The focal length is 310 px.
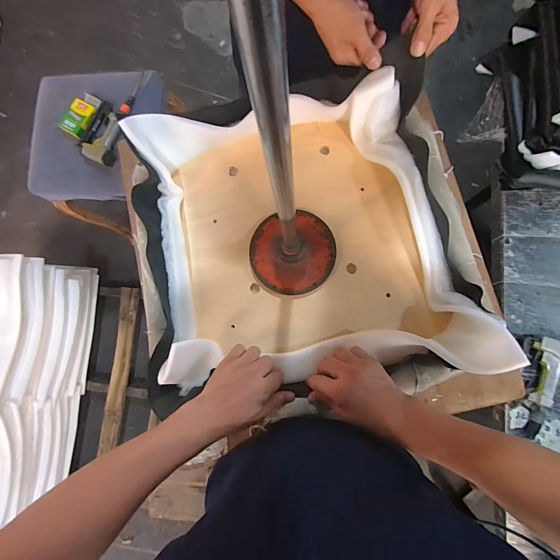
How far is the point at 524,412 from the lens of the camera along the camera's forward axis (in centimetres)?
77.8

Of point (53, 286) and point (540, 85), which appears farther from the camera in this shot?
point (53, 286)

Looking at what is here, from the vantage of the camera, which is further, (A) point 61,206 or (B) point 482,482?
(A) point 61,206

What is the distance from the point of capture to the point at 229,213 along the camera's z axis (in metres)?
0.563

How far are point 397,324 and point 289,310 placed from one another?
0.182 m

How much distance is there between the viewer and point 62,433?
4.805 ft

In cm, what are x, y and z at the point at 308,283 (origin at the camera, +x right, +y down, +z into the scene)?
(4.9, 0.6, 52.4)

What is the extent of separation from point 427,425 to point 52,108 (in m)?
1.372

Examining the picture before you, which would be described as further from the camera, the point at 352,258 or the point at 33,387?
the point at 33,387

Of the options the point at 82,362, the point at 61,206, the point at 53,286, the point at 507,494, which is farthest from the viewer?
the point at 82,362

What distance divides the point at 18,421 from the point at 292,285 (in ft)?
4.652

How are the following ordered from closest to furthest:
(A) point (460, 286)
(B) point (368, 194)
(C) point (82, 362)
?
(A) point (460, 286) → (B) point (368, 194) → (C) point (82, 362)

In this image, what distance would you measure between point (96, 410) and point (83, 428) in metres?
0.102

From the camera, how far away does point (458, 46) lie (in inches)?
65.01

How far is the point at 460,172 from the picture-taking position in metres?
1.662

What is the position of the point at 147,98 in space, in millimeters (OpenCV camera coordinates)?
(-439, -606, 1030)

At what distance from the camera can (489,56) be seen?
91.9 cm

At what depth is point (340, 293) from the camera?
52.9 centimetres

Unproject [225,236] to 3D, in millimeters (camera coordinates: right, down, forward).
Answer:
(-97, -79, 561)

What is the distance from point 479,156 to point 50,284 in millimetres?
2102

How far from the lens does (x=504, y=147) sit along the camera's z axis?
868 millimetres

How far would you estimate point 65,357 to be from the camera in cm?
144.0

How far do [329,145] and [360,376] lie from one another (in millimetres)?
397
